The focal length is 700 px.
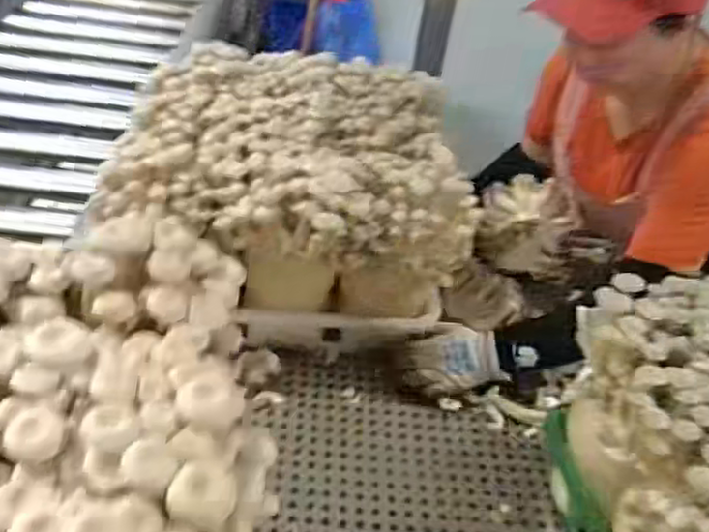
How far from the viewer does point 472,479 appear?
3.011ft

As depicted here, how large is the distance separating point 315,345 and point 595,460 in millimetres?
449

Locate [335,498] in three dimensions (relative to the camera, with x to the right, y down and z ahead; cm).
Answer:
(-2.4, 28.7, 86.3)

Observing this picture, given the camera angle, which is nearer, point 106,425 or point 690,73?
point 106,425

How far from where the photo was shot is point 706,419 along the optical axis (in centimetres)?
62.8

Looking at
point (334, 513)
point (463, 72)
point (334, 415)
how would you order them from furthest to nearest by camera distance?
point (463, 72) > point (334, 415) > point (334, 513)

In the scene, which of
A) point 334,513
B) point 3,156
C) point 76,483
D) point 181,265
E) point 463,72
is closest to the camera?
point 76,483

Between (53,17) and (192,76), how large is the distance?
105.4cm

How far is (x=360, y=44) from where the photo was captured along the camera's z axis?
2.580 m

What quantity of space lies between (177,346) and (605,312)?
1.738 feet

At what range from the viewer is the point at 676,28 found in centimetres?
101.8

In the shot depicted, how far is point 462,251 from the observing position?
3.092ft

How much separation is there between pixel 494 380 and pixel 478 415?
0.185 ft

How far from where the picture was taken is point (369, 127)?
105.9cm

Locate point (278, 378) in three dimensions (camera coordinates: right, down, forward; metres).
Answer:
(-0.109, 0.161, 0.993)

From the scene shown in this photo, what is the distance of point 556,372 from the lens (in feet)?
3.468

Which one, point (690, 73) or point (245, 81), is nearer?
point (690, 73)

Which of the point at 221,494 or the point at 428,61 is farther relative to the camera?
the point at 428,61

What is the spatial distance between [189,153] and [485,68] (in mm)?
1136

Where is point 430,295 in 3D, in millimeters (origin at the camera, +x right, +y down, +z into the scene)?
(111, 43, 1029)

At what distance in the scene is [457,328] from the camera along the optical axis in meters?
1.013

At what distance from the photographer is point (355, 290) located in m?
1.036

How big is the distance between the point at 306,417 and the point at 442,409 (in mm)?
198
